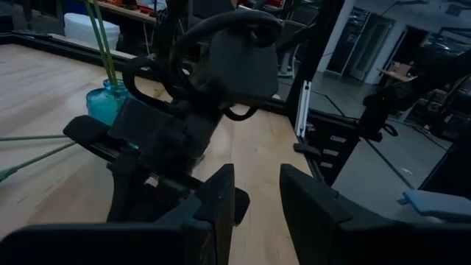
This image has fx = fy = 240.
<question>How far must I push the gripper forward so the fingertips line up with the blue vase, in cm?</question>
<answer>19.2 cm</answer>
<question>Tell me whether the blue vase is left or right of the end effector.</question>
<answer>Left</answer>
